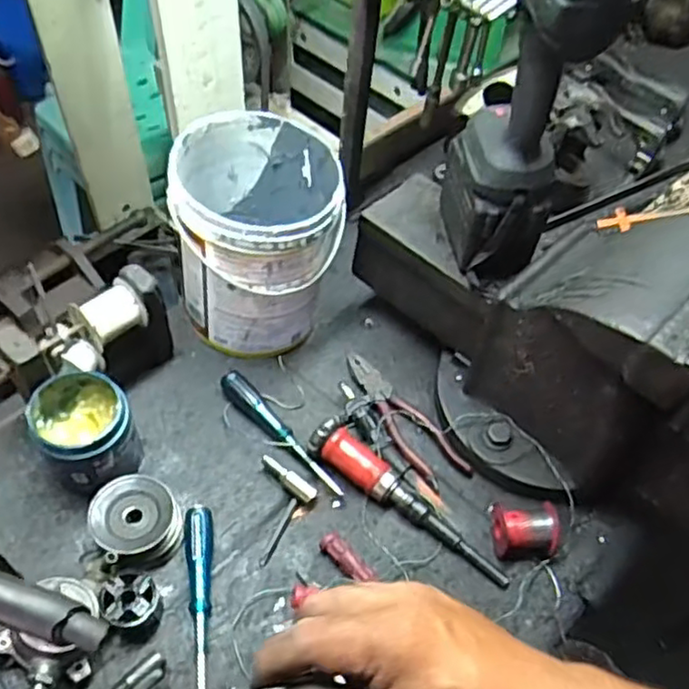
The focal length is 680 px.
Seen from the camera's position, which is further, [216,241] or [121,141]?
[121,141]

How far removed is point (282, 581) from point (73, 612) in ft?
0.92

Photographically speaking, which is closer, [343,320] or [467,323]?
[467,323]

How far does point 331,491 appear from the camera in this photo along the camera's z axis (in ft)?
2.32

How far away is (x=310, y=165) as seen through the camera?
0.76 metres

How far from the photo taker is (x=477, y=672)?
0.920ft

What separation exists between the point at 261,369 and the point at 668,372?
439 millimetres

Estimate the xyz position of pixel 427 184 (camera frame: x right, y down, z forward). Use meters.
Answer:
(0.093, -0.175, 0.794)

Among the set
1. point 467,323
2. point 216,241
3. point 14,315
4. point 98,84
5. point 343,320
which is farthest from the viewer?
point 98,84

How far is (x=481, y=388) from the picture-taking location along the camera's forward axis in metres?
0.74

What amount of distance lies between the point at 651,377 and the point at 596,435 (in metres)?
0.12

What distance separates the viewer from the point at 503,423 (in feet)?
2.35

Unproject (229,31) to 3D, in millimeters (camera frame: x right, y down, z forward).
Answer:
(-131, -349, 824)

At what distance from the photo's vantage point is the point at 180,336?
0.83 m

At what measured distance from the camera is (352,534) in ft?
2.24

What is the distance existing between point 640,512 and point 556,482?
0.327 ft

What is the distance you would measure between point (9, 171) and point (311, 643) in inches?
93.43

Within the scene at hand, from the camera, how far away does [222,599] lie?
632 millimetres

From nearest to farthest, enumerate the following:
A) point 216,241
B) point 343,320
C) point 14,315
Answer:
1. point 216,241
2. point 343,320
3. point 14,315

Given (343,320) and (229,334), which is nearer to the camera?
(229,334)

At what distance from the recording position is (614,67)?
1.10m

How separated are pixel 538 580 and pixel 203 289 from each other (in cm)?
46.5

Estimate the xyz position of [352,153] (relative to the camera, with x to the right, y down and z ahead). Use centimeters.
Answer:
(1.0, -22.9, 87.1)
